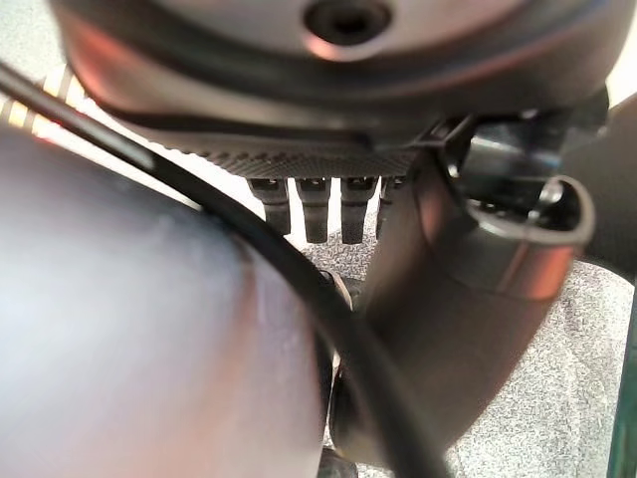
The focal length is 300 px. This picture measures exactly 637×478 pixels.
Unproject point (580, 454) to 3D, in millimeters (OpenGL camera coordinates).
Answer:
(403, -331, -489)

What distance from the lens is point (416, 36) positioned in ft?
0.14

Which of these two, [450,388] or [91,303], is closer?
[91,303]

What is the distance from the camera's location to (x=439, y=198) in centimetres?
5.6

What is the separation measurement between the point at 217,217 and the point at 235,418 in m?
0.05

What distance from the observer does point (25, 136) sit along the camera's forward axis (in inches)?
2.13

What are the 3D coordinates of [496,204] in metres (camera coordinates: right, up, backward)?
(0.030, 0.009, -0.055)

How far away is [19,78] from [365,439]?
149mm

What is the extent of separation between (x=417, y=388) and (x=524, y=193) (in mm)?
48

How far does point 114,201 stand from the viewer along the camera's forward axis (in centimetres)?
5.9

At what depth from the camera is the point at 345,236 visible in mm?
165

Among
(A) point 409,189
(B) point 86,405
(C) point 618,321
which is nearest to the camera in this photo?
(B) point 86,405

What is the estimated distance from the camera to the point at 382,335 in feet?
0.24

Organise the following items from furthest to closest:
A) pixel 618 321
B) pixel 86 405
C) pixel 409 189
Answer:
pixel 618 321 → pixel 409 189 → pixel 86 405

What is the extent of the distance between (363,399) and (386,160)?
0.184 feet

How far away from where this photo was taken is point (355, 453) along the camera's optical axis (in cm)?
9.8

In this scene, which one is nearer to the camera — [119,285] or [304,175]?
[119,285]

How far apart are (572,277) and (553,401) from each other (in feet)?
0.73

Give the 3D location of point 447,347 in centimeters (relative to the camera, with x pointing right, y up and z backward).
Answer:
(2.4, -2.0, -6.5)

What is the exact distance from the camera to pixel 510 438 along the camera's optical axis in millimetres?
488

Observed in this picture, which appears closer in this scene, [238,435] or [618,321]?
[238,435]

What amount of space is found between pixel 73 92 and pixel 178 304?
749 mm

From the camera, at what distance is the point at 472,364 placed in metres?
0.07
